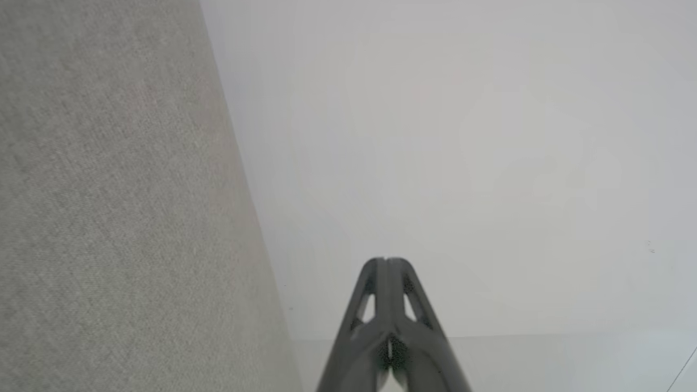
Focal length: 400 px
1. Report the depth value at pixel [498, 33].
48.2 cm
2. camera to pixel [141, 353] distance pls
23.6 cm
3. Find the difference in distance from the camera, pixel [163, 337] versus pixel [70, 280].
6.7 cm
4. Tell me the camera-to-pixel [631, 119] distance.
50.2 cm
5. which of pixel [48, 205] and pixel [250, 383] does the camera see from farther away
Pixel [250, 383]
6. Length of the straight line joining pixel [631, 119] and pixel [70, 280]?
61.6 cm
